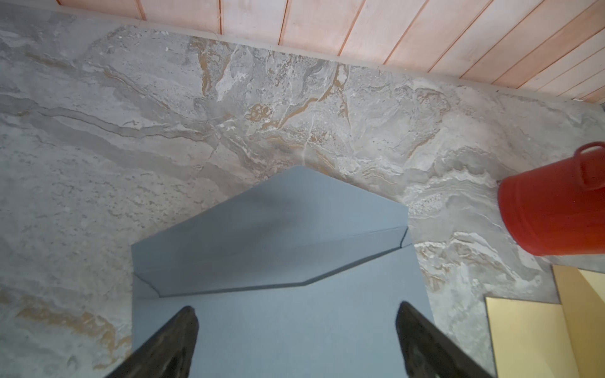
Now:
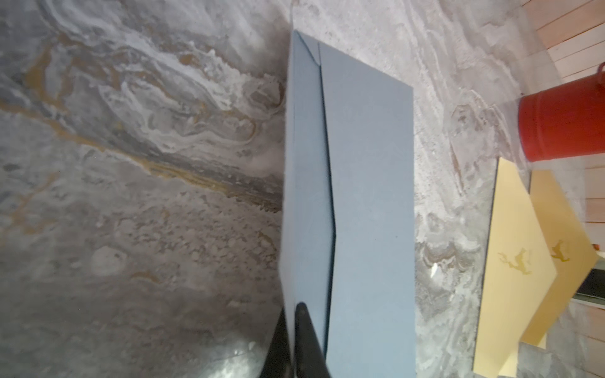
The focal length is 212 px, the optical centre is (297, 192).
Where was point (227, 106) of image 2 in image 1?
out of view
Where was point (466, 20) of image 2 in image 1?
[382, 172]
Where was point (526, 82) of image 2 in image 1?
[498, 161]
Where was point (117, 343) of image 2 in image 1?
out of view
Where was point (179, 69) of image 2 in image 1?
out of view
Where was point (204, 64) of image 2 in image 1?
out of view
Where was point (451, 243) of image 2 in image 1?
out of view
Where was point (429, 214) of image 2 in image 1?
out of view
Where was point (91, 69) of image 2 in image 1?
out of view
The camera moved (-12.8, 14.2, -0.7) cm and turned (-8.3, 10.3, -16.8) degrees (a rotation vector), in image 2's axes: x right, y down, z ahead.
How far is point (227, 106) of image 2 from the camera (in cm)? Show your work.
Match in image 1: out of view, so can't triangulate
Depth by eye ~ 10.0 cm
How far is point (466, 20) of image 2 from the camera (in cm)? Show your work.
Match in image 1: (382, 172)
Lens distortion: small, but non-square pixels can throw off triangulation
Depth by eye ~ 22.5 cm
